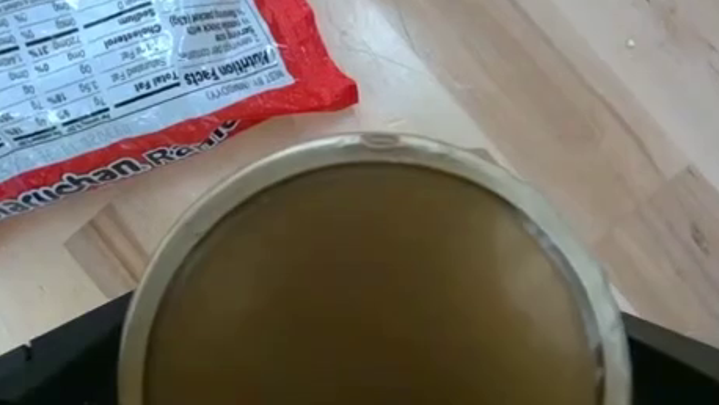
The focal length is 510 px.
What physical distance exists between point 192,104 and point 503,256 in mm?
100

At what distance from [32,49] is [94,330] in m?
0.088

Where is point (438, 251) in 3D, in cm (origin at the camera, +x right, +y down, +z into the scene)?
(0.9, 0.6, 6.2)

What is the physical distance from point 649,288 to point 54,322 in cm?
19.7

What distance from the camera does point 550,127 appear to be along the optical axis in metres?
0.171

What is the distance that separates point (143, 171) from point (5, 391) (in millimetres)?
103

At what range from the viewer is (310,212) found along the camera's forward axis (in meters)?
0.060

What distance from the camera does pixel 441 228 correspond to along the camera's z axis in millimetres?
62

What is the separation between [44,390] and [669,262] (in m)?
0.178

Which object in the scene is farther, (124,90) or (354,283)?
(124,90)

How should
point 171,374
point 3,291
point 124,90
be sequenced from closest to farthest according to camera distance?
point 171,374 < point 124,90 < point 3,291

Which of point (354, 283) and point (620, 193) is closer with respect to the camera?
point (354, 283)

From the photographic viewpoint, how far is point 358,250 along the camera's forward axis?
0.061 m

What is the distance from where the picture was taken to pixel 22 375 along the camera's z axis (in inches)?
2.36

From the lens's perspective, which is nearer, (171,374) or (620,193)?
(171,374)

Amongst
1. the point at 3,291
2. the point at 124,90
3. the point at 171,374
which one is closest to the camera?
the point at 171,374

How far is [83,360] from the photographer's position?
68 mm

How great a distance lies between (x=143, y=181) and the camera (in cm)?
16.5

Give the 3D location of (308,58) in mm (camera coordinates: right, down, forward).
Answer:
(-16, -43, 153)

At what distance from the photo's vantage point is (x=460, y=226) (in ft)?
0.203

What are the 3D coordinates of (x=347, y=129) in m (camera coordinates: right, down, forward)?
(-0.004, -0.024, 0.168)

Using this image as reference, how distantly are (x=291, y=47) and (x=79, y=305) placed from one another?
111 mm

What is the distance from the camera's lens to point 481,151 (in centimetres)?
16.9
